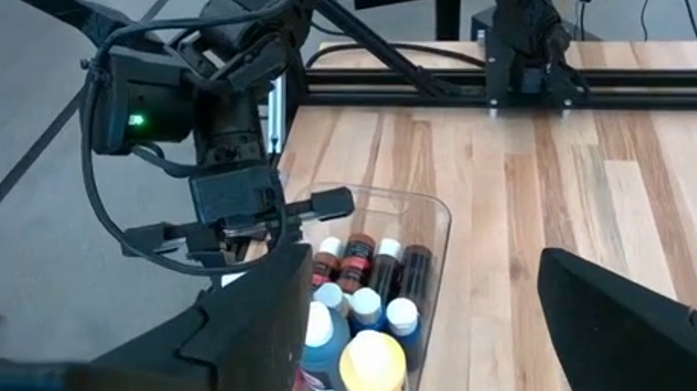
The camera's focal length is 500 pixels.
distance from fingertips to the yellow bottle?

roughly 26.3 centimetres

